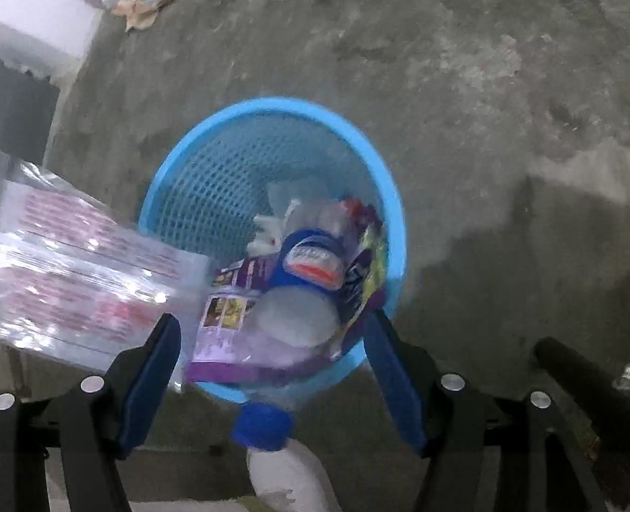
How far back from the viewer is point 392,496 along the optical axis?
0.39 meters

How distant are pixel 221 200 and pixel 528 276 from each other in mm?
390

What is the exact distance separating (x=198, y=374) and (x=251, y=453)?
256mm

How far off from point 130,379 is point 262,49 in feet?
2.00

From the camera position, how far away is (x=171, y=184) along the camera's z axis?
0.30 metres

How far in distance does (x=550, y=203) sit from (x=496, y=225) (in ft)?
0.28

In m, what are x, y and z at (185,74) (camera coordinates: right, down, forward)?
(-0.264, -0.384, 0.586)

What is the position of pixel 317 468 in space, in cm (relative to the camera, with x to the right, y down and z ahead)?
(1.4, 31.6, 42.1)

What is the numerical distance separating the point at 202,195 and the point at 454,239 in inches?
12.15

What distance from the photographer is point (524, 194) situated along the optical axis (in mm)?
362

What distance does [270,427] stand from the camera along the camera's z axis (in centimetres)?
18.3

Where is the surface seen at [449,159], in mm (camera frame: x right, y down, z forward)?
(182, -123, 400)

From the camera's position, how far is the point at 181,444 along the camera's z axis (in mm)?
532

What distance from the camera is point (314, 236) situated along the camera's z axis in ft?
0.91

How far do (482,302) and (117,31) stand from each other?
46.62 inches

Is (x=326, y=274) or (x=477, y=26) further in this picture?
(x=477, y=26)

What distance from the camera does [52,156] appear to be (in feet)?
2.65

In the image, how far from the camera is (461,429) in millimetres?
63

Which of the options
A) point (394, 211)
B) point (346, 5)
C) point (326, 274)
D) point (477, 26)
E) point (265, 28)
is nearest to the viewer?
point (394, 211)

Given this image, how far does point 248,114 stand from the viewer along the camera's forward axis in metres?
0.26

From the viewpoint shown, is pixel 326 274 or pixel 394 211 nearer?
pixel 394 211

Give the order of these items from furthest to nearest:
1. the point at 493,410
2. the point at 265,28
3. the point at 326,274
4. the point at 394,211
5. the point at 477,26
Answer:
the point at 265,28 > the point at 477,26 > the point at 326,274 > the point at 394,211 > the point at 493,410

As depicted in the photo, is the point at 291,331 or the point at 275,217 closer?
the point at 291,331
